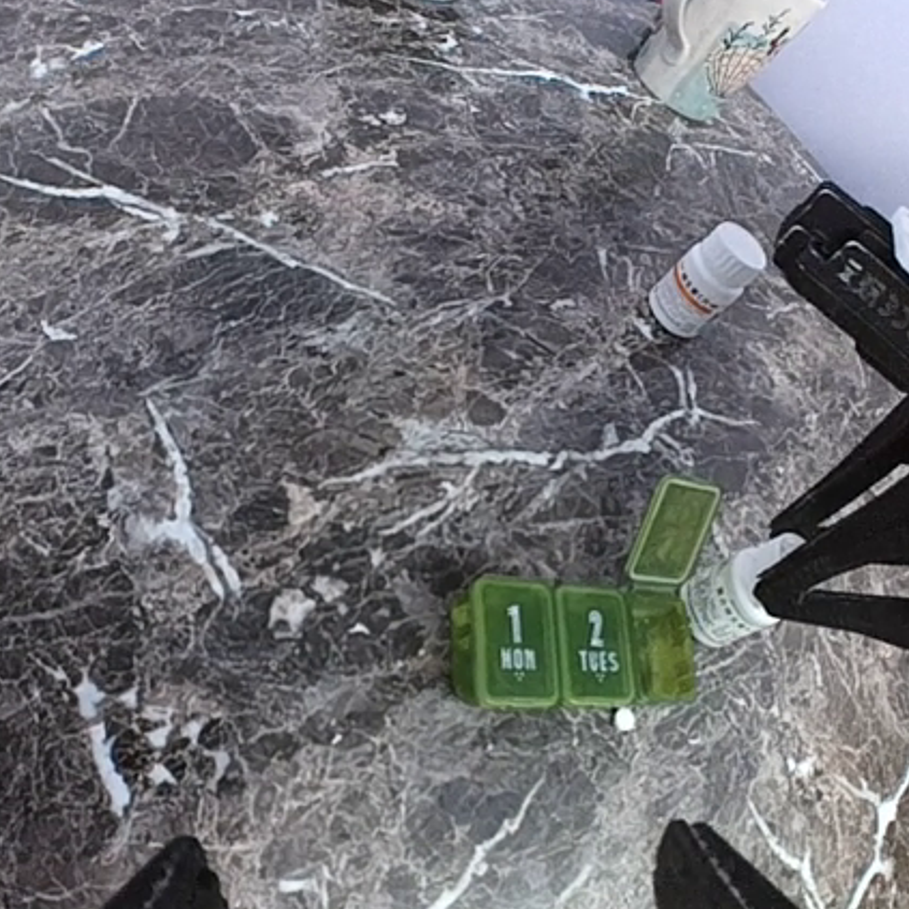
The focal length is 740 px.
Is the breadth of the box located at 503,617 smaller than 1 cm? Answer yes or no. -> No
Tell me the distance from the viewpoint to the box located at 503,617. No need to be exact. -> 22 cm
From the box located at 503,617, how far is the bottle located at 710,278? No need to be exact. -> 20 cm
